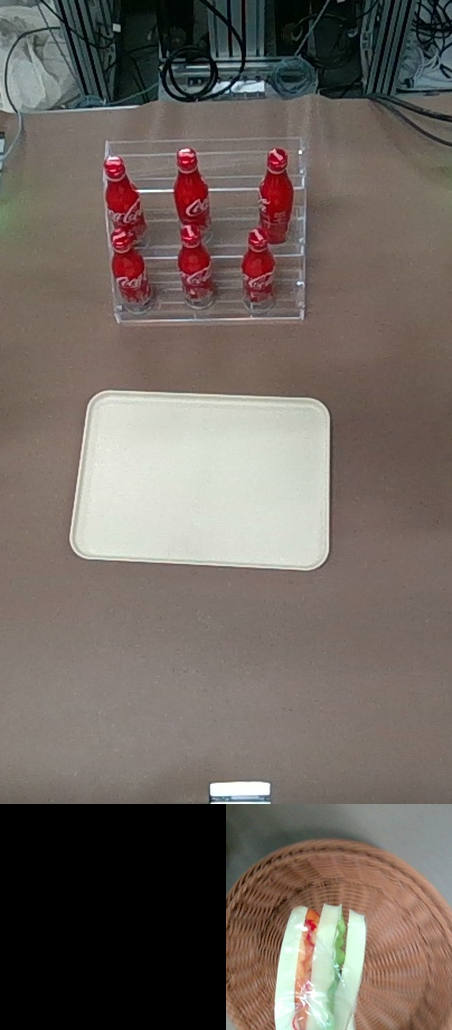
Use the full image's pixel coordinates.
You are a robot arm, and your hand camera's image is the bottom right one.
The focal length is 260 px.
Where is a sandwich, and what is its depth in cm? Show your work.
Pixel: (319, 983)
Opposite edges: (274, 1000), (353, 1013)
Size in pixels = sqrt((353 - 274)**2 + (1013 - 1000)**2) = 80 px
True size ~ 4.9 cm
Depth = focal length * true size / size in pixels = 260 * 4.9 / 80 = 15.9 cm
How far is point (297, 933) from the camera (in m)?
0.179
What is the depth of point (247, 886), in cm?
26.8
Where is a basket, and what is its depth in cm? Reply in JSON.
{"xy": [402, 923], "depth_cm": 28.5}
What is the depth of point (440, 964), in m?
0.280
